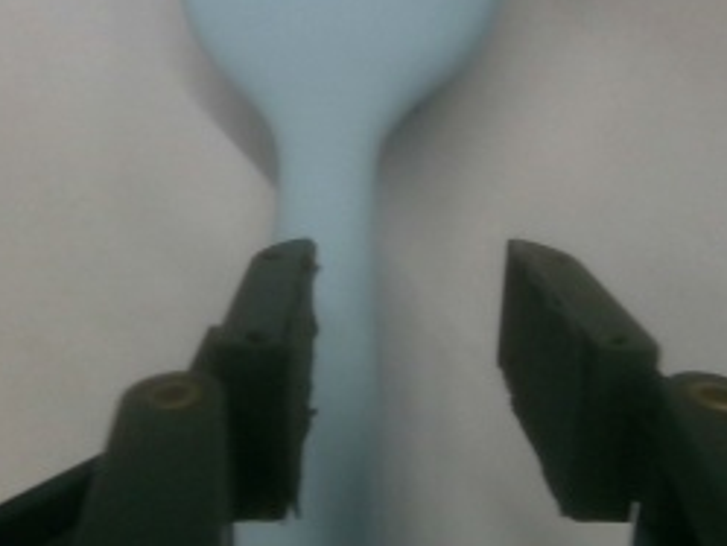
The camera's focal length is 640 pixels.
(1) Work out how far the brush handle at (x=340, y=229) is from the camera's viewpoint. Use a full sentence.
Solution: The estimated depth of the brush handle at (x=340, y=229) from the camera is 11.7 centimetres.
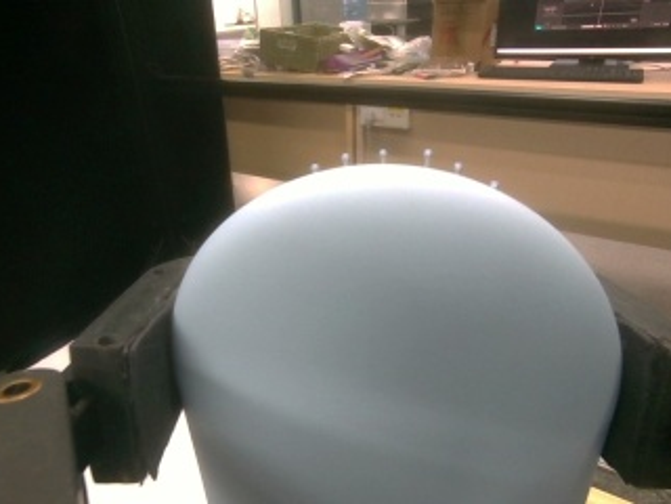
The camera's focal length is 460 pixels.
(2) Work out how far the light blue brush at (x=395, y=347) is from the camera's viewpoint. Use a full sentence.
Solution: The estimated depth of the light blue brush at (x=395, y=347) from the camera is 6.7 centimetres.
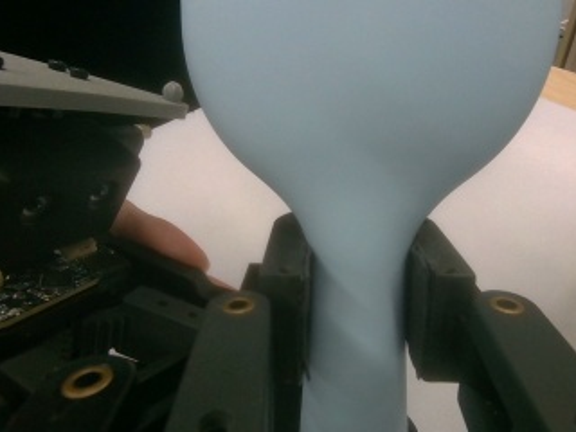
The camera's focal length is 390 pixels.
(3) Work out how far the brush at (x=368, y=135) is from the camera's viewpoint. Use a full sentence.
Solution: The estimated depth of the brush at (x=368, y=135) from the camera is 7.2 centimetres.
